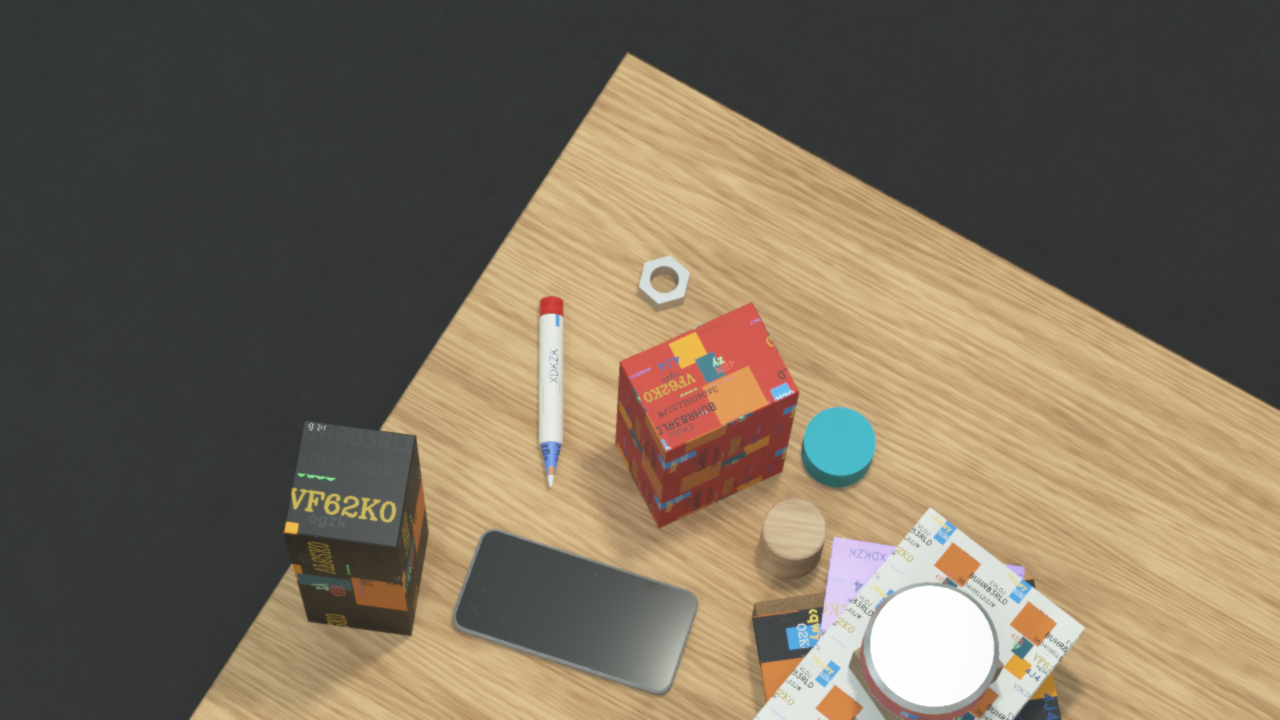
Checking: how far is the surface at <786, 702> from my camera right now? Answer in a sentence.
That's 2.09 metres.
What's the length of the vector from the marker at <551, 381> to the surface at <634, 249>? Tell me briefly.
Estimated: 0.12 metres.
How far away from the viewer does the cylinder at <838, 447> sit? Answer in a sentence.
Its depth is about 2.20 metres.
